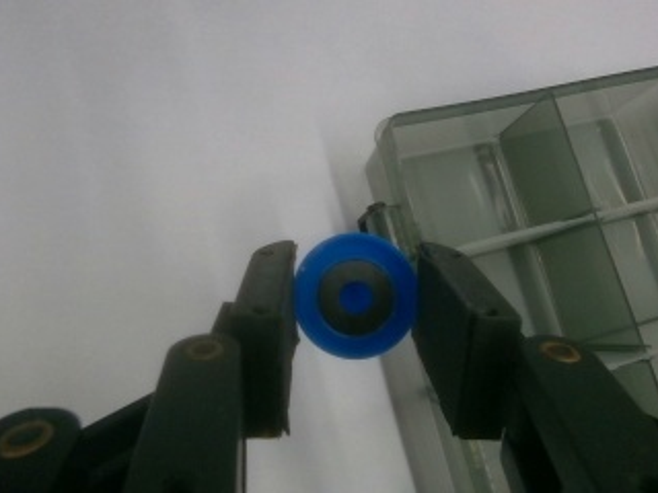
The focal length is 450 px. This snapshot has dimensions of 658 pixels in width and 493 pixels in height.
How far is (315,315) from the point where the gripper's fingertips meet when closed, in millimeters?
27

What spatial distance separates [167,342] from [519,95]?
0.158 metres

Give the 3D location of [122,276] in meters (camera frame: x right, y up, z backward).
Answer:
(-0.078, -0.011, -0.166)

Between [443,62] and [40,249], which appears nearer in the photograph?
[40,249]

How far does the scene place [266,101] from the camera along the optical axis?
7.45 inches

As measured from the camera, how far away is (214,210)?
6.96 inches

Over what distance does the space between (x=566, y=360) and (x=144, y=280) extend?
14.6 cm

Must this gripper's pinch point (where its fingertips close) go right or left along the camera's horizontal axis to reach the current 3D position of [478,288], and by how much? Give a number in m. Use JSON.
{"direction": "right", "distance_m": 0.020}

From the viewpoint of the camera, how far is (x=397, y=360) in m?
0.177

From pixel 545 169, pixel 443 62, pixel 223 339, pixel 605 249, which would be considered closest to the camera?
pixel 223 339

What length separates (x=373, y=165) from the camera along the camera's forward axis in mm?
178

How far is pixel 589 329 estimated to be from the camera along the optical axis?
6.79 inches

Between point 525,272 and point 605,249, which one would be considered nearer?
point 605,249

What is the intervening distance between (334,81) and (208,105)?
55 millimetres

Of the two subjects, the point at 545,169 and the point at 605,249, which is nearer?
the point at 605,249

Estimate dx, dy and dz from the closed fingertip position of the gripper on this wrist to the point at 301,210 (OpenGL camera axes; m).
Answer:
(-0.016, 0.021, -0.070)

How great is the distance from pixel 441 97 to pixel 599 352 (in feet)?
0.402

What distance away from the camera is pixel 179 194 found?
0.176 meters

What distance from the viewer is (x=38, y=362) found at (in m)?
0.156

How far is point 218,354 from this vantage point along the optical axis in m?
0.065

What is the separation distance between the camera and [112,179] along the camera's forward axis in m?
0.173

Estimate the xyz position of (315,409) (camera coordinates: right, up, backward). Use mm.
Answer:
(-5, -62, -169)

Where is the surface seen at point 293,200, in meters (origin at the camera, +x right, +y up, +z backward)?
(-0.015, 0.019, -0.183)

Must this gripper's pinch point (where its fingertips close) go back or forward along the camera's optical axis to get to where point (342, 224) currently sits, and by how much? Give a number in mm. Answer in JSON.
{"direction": "forward", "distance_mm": 72}

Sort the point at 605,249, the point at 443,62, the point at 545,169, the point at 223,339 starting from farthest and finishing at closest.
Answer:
the point at 443,62
the point at 545,169
the point at 605,249
the point at 223,339

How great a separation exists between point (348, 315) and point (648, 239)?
184 millimetres

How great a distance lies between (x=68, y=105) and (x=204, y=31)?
64 mm
